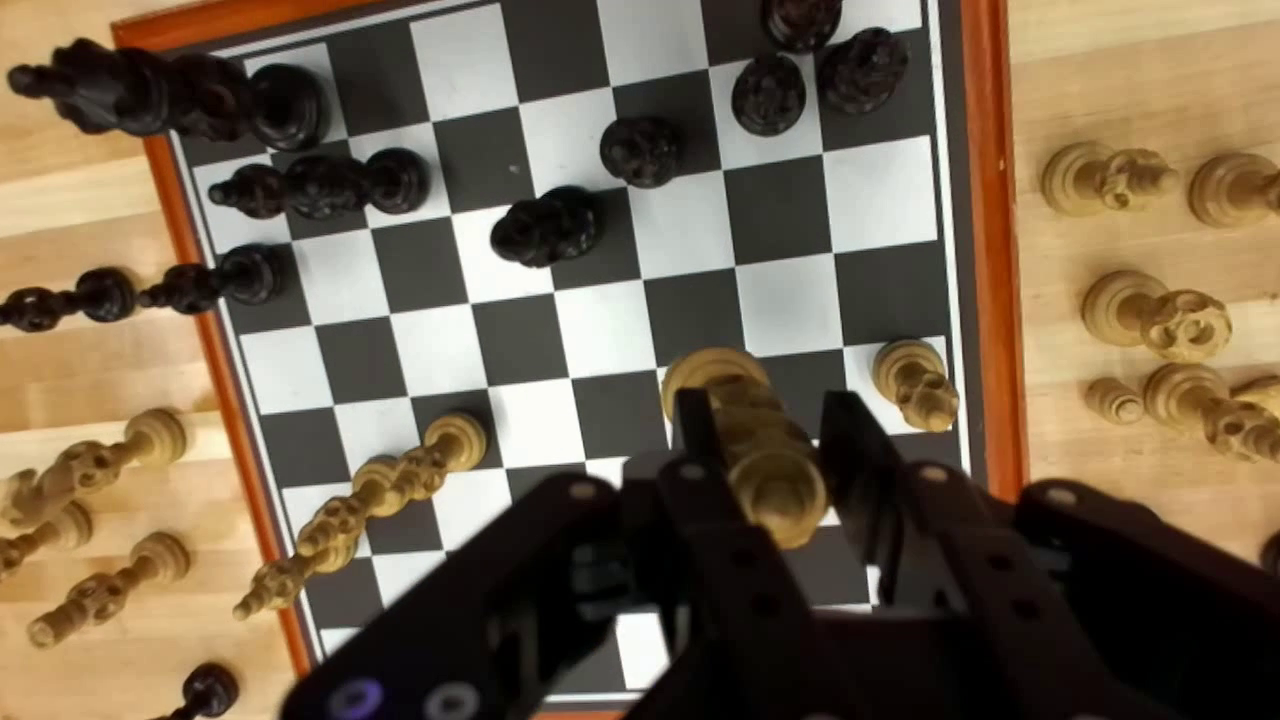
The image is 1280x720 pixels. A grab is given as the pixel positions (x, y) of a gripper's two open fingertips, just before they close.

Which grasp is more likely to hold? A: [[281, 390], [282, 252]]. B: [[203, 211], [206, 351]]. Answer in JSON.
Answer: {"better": "B", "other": "misses"}

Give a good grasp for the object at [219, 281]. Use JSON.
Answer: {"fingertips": [[190, 220], [239, 346]]}

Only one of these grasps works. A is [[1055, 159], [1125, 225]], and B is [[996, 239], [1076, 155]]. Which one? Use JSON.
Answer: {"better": "A", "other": "finger_hits_object"}

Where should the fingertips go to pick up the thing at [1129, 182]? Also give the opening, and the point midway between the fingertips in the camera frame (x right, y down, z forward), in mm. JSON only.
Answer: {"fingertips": [[1095, 237], [1114, 121]], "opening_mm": 41, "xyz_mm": [168, -65, 266]}

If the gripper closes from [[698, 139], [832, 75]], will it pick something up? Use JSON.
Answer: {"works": false, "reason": "blocked"}

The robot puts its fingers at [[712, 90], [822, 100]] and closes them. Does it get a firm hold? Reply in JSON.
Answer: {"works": true}

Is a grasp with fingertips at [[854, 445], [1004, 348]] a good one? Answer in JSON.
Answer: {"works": true}

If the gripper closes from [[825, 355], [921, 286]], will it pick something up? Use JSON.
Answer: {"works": false, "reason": "misses"}

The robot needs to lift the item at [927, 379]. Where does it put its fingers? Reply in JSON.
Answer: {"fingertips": [[890, 335], [948, 436]]}

